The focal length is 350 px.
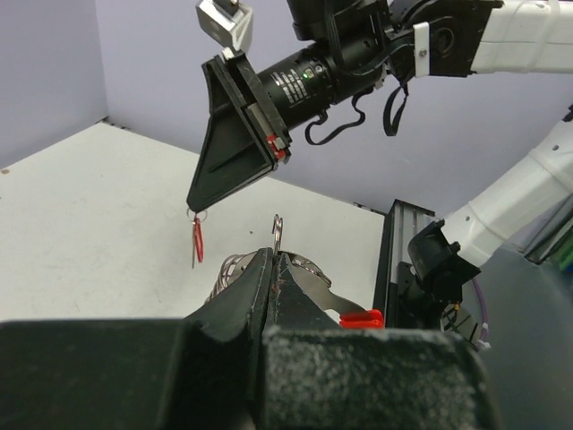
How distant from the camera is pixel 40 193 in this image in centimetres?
60.5

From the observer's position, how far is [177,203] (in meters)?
0.654

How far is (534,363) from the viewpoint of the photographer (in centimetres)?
52.5

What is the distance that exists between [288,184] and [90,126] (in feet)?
1.576

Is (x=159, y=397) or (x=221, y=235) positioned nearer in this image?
(x=159, y=397)

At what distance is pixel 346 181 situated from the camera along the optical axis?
2.644 feet

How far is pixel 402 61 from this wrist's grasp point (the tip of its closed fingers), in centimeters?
22.6

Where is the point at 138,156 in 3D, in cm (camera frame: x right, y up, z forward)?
(-31.4, 13.4, 75.2)

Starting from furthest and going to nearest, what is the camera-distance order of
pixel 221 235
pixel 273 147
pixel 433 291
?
pixel 221 235 > pixel 433 291 > pixel 273 147

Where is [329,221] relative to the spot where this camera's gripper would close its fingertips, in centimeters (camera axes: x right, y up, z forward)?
(9.5, 1.2, 55.5)

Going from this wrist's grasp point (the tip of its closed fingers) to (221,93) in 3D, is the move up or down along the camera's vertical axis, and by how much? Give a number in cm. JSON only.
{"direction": "up", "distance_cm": 11.9}

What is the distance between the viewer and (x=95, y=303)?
46.3 cm

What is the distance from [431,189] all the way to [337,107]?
0.271 m

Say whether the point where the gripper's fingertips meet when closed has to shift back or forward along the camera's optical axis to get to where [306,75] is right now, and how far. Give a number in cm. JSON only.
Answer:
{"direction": "forward", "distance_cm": 13.6}

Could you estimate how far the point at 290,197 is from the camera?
742 mm

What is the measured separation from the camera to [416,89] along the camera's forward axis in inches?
25.91

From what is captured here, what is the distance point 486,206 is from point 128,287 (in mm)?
485

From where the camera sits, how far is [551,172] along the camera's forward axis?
1.276 ft

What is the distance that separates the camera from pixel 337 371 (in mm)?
31

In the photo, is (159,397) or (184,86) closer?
(159,397)

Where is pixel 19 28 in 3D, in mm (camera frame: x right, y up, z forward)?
(-451, 324, 592)

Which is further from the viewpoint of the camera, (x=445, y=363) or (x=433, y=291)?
(x=433, y=291)

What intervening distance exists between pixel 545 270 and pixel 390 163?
0.383 meters

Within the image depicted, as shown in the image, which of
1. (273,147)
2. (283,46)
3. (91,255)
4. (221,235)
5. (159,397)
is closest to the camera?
(159,397)

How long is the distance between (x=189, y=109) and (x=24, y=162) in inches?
13.56

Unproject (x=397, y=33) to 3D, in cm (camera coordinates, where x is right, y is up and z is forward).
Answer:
(9.1, 14.8, 27.9)

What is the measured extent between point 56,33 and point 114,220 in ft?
1.288
